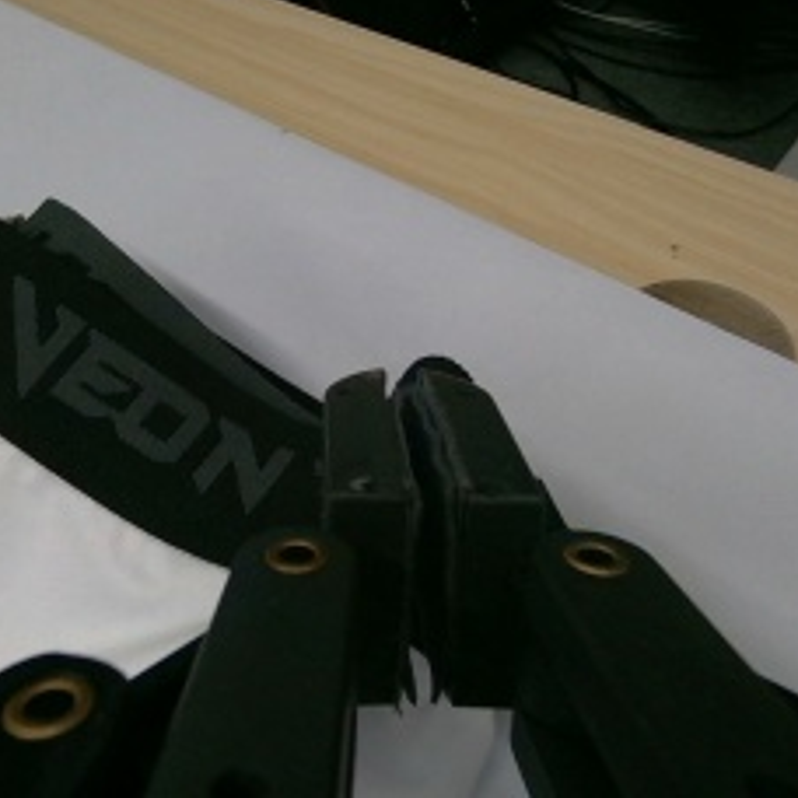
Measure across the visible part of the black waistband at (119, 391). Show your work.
Real size: about 4.3 cm
Opposite edges: (57, 471), (185, 309)
Size in pixels = sqrt((185 - 57)^2 + (471 - 309)^2) = 206 px
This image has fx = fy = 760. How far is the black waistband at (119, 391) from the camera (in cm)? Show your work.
Distance = focal length * real size / size in pixels = 760 * 4.3 / 206 = 15.9 cm
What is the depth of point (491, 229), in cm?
22.7
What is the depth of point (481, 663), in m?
0.077
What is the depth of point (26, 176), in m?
0.264
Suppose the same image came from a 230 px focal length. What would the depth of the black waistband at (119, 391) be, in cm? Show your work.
Distance = focal length * real size / size in pixels = 230 * 4.3 / 206 = 4.8 cm
